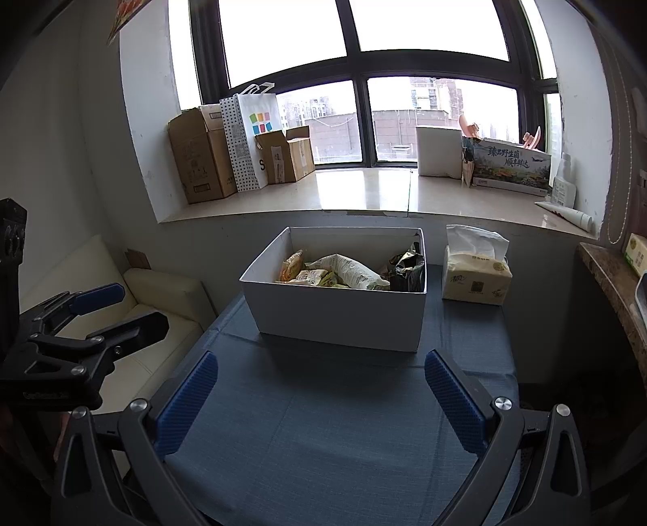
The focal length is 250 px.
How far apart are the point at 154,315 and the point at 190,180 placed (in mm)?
981

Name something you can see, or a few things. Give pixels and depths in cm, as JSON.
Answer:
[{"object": "tissue pack", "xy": [475, 277], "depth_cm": 39.1}, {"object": "box", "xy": [339, 319], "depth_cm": 36.6}]

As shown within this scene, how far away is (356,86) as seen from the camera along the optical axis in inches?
30.83

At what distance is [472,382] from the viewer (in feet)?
0.24

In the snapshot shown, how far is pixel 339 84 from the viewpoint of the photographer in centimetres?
81.9

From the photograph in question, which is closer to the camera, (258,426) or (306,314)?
(258,426)

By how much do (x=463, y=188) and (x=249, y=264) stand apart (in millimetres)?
714

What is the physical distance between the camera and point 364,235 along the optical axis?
0.49 meters

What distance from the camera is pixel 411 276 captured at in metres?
0.34

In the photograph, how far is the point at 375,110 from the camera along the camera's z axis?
0.85 metres

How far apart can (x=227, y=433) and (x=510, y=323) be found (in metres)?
0.73

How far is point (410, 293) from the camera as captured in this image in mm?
302

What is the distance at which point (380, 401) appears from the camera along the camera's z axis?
30.7cm

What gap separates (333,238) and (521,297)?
515 mm

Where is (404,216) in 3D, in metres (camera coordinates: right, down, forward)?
(0.190, -0.140, 0.516)

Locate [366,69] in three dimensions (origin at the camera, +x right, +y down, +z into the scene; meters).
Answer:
(0.191, -0.848, 0.719)

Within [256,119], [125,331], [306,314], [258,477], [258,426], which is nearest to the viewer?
[125,331]

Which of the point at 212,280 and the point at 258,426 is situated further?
the point at 212,280
